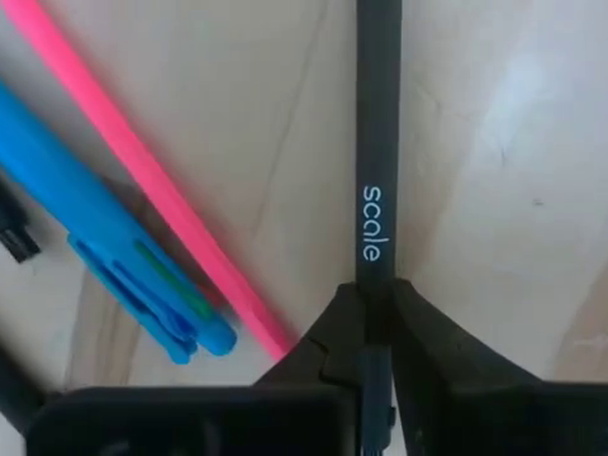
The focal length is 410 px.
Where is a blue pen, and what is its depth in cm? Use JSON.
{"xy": [141, 274], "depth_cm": 10.1}
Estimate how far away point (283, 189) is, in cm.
10.0
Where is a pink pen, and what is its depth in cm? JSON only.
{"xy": [61, 55], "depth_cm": 9.3}
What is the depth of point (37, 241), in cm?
10.9
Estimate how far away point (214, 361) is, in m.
0.12
